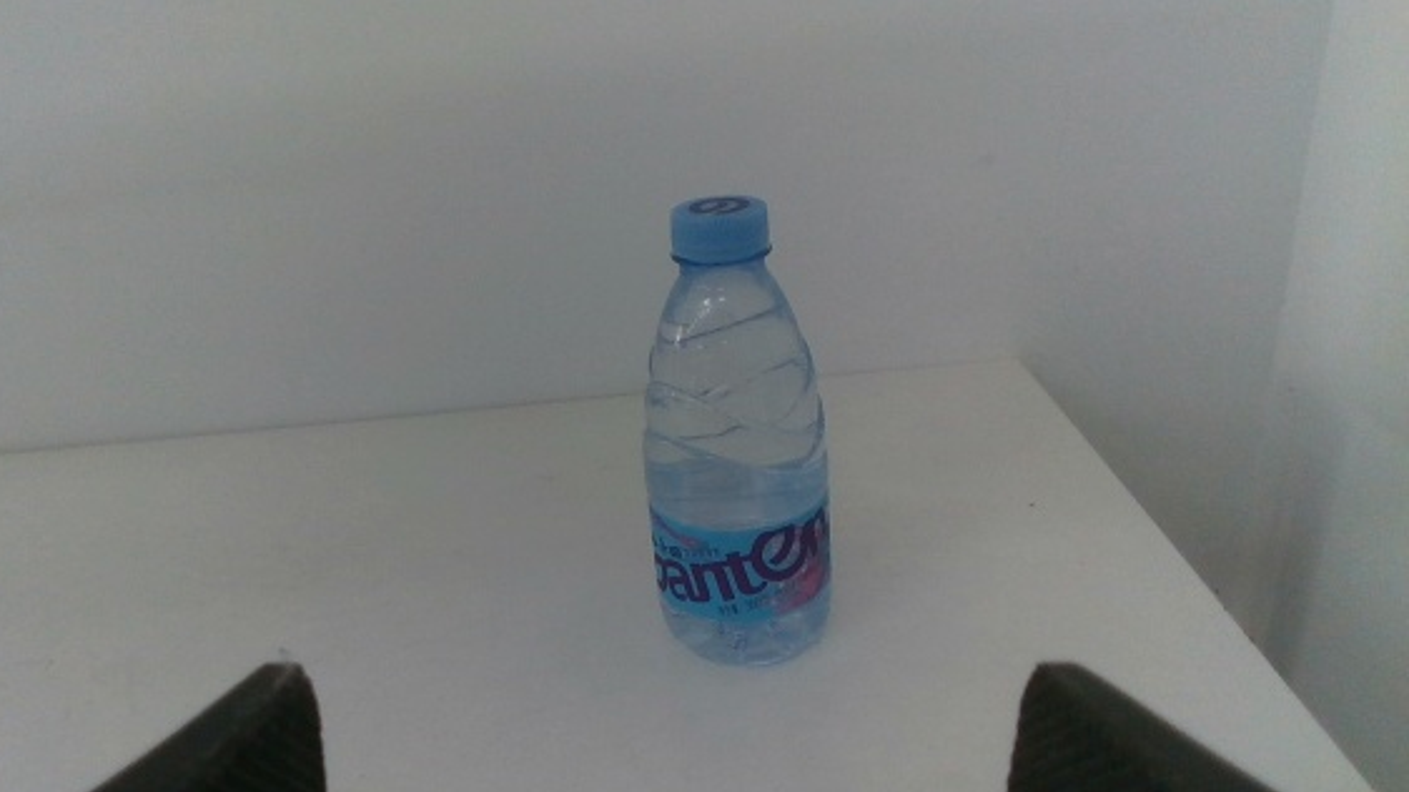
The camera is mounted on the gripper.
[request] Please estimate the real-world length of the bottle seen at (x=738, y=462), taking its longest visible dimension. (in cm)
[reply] 16 centimetres.
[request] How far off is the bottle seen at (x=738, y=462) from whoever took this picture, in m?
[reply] 0.37 metres.
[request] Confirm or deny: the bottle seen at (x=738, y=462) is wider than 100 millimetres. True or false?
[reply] False.
